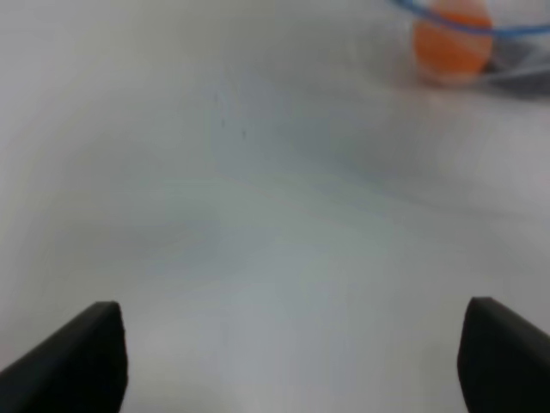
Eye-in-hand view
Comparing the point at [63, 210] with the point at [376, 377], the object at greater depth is the point at [63, 210].
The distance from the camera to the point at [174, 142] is 48 cm.
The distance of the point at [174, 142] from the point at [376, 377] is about 27 cm.
